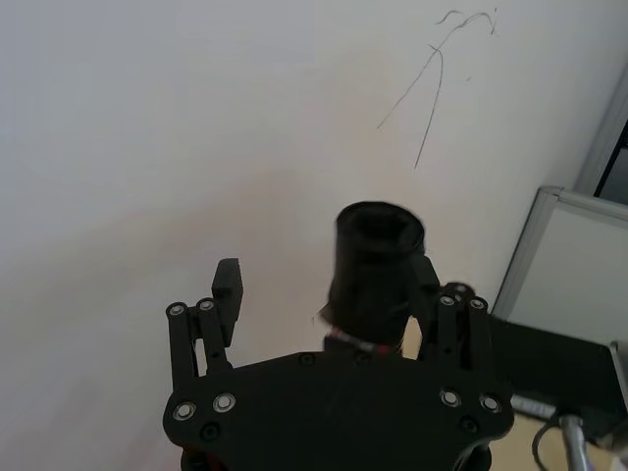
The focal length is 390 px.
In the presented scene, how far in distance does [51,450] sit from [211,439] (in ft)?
0.659

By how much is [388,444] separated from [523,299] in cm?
72.4

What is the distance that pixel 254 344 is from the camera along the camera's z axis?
0.316m

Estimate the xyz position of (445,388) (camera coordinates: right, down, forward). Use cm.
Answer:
(3.7, 4.4, 10.8)

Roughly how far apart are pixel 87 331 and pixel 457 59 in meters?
0.363

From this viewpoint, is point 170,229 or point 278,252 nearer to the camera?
point 170,229

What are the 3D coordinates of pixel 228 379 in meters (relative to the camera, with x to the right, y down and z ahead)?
(-0.026, 0.044, 0.114)

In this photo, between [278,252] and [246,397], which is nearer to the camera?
[246,397]

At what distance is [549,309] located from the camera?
0.691 meters

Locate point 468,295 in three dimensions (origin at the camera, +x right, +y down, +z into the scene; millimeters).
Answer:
(61, 27, 154)

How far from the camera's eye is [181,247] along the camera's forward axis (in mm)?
235

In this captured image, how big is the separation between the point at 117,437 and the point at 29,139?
0.202 metres

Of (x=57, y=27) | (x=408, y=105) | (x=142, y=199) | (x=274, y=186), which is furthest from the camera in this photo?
(x=408, y=105)

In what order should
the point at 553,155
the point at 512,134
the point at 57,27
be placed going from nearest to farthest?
1. the point at 57,27
2. the point at 512,134
3. the point at 553,155

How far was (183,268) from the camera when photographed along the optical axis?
0.794 ft

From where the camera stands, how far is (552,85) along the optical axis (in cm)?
54.2

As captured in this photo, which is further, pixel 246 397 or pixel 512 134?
pixel 512 134

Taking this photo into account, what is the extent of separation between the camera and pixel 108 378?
23.6 centimetres

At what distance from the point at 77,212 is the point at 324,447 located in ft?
0.537

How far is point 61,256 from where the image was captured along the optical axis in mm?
192

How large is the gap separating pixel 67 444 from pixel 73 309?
97 millimetres

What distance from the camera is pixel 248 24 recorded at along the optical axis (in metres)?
0.208

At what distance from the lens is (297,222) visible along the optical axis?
29.3 cm
